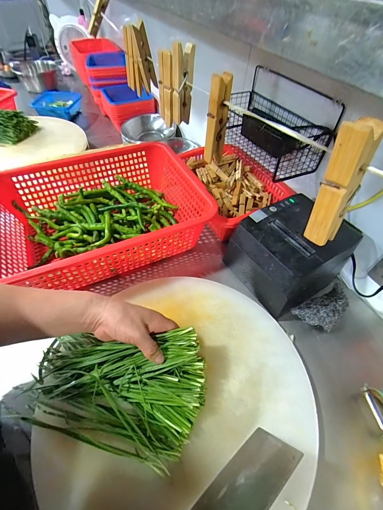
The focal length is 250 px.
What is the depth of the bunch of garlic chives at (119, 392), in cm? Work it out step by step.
Edge pixels: (9, 411), (200, 411)
Actual size ≈ 24.6 cm
Size in pixels = 200 - 9 = 191 px
Distance from the camera = focal length · actual size / size in pixels = 250 · 24.6 / 191 = 32.2 cm
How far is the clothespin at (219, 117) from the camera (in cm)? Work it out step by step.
Edge pixels: (222, 73), (210, 162)
Actual size ≈ 6.8 cm
Size in pixels = √((222 - 210)² + (162 - 73)²) = 90 px
Distance from the camera = focal length · actual size / size in pixels = 250 · 6.8 / 90 = 18.9 cm
